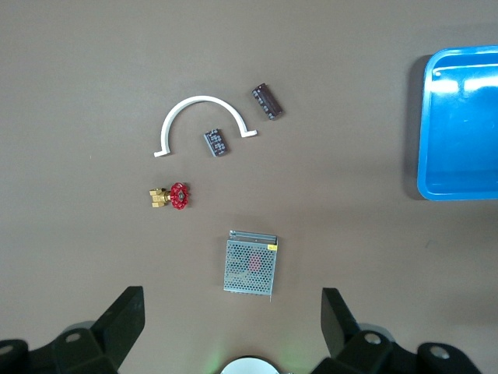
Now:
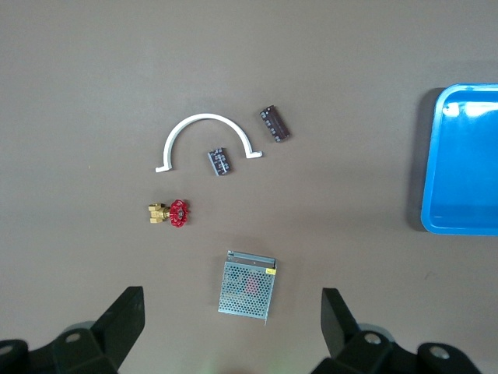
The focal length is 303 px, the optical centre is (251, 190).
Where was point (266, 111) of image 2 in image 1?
[258, 89]
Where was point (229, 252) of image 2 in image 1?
[231, 232]
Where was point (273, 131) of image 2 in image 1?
[266, 108]
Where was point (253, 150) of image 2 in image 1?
[247, 129]
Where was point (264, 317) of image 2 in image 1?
[268, 293]
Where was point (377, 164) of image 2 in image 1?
[370, 136]
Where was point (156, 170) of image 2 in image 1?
[155, 155]
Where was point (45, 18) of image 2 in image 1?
[38, 13]
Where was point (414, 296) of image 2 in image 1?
[416, 265]
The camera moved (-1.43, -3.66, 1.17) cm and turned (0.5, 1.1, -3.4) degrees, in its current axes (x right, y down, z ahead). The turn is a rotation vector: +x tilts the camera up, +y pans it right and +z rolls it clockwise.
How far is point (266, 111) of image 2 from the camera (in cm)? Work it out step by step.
Same point in image 1: (258, 89)
Lens distortion: small
Without the rotation = (258, 89) rotated by (-0.5, -1.1, 3.4) degrees = (258, 92)
Disparity in y = 92 - 111 = -19 px
Pixels from centre = 92 - 190 = -98 px
Depth = (focal length · move down - pixels from centre · move ahead) / disparity = (303 · (-3.66) - (-98) · 1.17) / (-19) = (-1108.98 - (-114.66)) / (-19) = -994.32 / (-19) = 52.3 cm
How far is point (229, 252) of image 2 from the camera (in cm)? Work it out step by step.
Same point in image 1: (231, 232)
Lens distortion: small
Without the rotation = (231, 232) rotated by (-0.5, -1.1, 3.4) degrees = (223, 233)
Disparity in y = 233 - 252 = -19 px
Pixels from centre = 233 - 190 = 43 px
Depth = (focal length · move down - pixels from centre · move ahead) / disparity = (303 · (-3.66) - 43 · 1.17) / (-19) = (-1108.98 - 50.31) / (-19) = -1159.29 / (-19) = 61.0 cm
